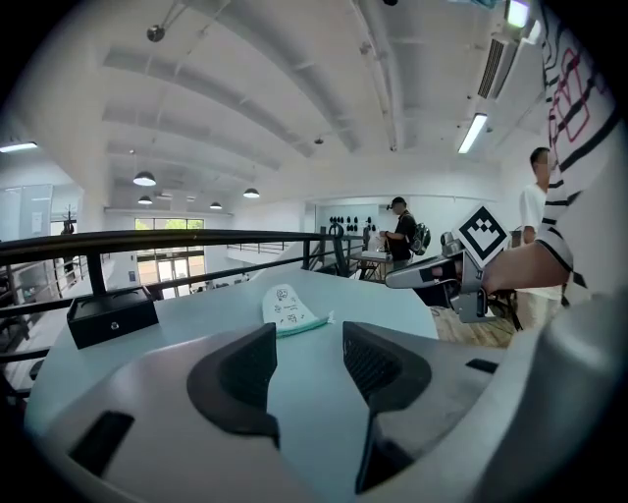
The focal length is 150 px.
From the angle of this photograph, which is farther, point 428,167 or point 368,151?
point 368,151

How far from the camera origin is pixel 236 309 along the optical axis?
42.9 centimetres

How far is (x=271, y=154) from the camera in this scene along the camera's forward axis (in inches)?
178.72

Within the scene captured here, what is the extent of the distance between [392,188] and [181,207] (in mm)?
7911

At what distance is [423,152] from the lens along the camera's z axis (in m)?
3.210

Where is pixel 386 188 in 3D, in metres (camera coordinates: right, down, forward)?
(2.107, -1.867, 3.905)

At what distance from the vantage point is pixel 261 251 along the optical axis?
6.375 meters

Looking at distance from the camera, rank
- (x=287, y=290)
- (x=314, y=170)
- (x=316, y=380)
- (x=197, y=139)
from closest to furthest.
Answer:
(x=316, y=380) → (x=287, y=290) → (x=197, y=139) → (x=314, y=170)

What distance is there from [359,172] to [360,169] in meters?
0.101

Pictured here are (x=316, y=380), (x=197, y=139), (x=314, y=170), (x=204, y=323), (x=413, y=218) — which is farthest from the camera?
(x=314, y=170)

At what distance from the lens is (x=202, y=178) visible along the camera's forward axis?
189.26 inches

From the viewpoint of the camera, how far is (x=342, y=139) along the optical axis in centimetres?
342.5

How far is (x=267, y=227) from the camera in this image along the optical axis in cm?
624.1

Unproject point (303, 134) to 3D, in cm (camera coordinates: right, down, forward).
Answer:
(-29.5, -336.1, 358.3)

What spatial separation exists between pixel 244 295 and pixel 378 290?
0.587 metres

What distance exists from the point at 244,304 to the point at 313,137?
4.786 meters

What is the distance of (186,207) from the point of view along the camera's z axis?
509.2 centimetres

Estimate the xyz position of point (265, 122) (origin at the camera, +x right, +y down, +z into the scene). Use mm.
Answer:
(-1210, -3230, 2909)

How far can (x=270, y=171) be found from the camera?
219.58 inches

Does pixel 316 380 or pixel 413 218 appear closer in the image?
pixel 316 380

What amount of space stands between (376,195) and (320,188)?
189.5 cm

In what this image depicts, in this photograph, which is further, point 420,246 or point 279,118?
point 279,118

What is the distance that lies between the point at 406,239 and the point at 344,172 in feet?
11.399
